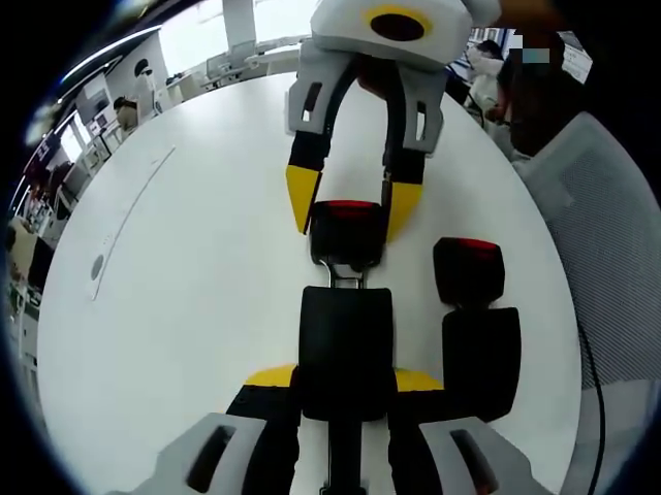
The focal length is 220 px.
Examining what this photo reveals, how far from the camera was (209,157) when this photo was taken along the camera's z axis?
0.792 ft

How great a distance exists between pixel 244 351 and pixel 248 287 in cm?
4.8

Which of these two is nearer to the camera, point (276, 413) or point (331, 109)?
point (276, 413)

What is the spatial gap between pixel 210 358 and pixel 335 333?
10.2 cm

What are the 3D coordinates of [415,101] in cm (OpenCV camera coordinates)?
(4.7, -10.3, 10.4)

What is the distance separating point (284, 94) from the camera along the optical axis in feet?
1.131

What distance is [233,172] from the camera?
219 millimetres

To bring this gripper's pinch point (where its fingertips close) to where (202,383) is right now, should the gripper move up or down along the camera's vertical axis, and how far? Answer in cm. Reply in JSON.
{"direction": "down", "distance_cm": 2.9}

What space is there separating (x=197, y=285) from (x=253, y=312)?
6.1 cm

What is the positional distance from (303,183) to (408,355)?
0.135m

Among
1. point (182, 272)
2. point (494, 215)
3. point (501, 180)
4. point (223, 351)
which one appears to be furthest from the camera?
point (501, 180)

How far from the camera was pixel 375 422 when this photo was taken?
0.112 metres

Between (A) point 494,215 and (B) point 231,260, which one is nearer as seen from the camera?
(B) point 231,260

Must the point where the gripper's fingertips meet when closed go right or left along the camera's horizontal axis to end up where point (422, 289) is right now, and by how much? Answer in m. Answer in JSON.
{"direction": "right", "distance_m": 0.057}

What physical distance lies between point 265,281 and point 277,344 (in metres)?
0.049

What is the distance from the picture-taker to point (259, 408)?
0.218ft

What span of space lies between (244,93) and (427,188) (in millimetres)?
514

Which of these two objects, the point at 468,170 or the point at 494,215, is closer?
the point at 494,215

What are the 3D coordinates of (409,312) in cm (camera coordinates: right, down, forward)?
(4.8, 3.4, 14.5)

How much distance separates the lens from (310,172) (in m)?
0.135

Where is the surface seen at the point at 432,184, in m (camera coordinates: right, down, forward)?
(0.096, -0.084, 0.204)

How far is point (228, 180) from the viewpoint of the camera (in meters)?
0.213

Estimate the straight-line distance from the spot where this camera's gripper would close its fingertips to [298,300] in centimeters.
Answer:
5.8

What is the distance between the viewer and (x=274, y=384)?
0.087 m

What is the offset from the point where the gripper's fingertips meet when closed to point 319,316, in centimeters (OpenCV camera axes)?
(-1.5, -3.0, 0.1)

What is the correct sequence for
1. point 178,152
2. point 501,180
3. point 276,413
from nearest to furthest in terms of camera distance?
point 276,413
point 501,180
point 178,152

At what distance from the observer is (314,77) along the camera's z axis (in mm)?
103
